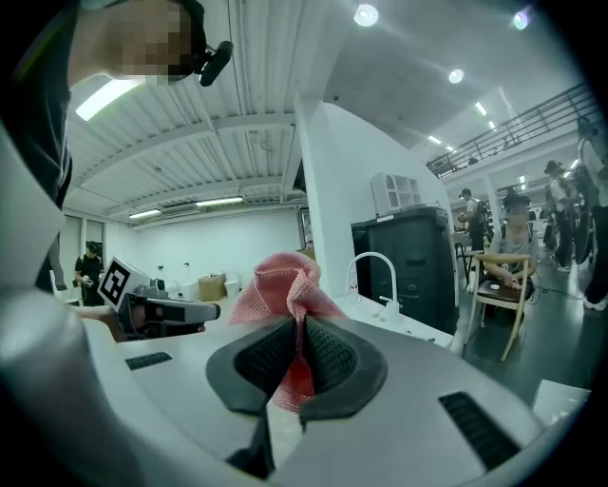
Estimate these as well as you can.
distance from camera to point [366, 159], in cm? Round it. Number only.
227
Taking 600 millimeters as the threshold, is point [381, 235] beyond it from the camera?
Yes
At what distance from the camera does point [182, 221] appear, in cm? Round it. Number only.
357
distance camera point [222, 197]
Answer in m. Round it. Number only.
3.14
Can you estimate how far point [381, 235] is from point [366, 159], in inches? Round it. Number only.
79
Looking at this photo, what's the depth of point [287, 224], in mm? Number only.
4214
